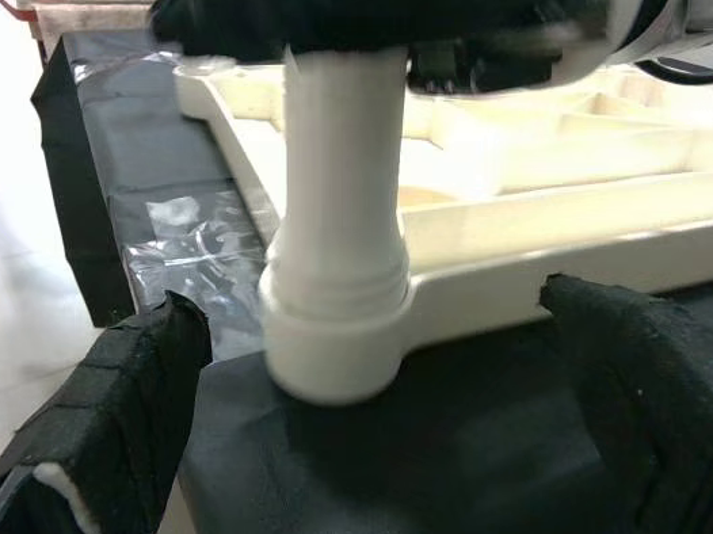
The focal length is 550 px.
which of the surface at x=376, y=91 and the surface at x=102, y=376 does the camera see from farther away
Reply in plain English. That would be the surface at x=376, y=91.
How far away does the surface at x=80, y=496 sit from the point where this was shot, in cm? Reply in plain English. The surface at x=80, y=496 sits about 6.1 cm away.
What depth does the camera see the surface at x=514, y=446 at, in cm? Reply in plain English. The camera is 18.5 cm from the surface at x=514, y=446.
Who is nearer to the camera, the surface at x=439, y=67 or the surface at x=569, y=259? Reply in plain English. The surface at x=439, y=67 is the nearer one.
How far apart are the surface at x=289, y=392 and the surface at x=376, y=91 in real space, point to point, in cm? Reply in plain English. Somewhere around 11.3 cm.
